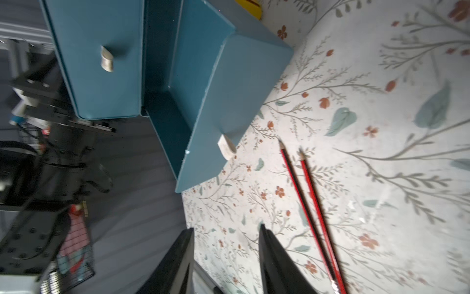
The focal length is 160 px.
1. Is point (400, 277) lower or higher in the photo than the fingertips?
Lower.
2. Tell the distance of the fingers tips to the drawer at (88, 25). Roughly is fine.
Approx. 8 inches.
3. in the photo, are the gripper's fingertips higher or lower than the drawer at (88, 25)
Lower.
